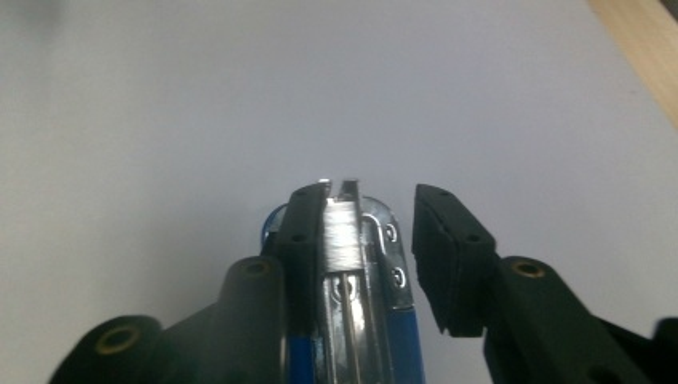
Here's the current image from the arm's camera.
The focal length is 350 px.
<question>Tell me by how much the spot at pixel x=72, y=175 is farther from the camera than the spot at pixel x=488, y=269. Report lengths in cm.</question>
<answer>8.3 centimetres.</answer>
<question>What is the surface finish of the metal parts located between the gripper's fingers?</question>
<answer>The metal parts have a shiny, reflective finish.</answer>
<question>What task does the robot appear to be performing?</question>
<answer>Grasping or positioning around a stapler</answer>
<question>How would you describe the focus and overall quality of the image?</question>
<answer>Slightly blurry and grainy</answer>
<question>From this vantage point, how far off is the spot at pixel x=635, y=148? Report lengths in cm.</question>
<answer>18.7 centimetres.</answer>
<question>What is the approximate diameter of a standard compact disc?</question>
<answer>A standard compact disc is approximately 12 centimetres in diameter.</answer>
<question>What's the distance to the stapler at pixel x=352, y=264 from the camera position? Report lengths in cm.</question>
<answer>11.3 centimetres.</answer>
